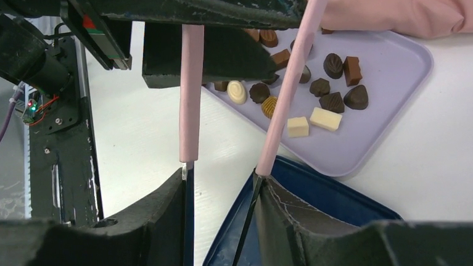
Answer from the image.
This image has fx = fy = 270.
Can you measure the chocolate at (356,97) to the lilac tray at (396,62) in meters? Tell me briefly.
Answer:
Close to 0.08 metres.
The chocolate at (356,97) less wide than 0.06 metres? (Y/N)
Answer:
Y
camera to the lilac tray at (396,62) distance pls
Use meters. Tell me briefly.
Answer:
Roughly 0.36 metres from the viewpoint.
